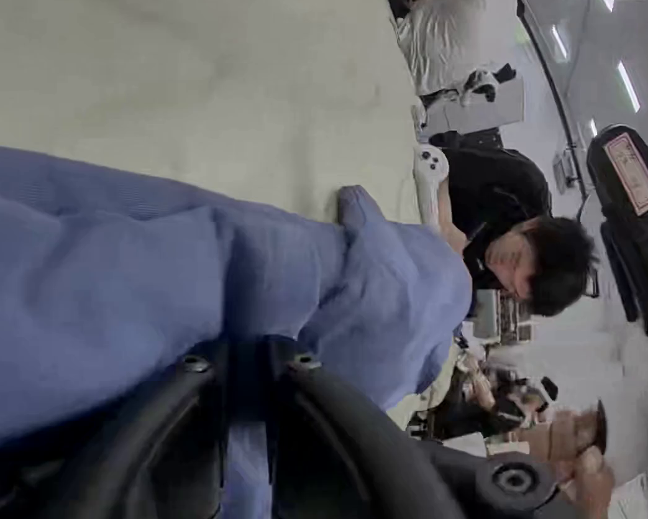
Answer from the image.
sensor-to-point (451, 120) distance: 443 cm.
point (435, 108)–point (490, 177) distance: 389 cm.
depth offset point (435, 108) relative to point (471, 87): 74 cm.
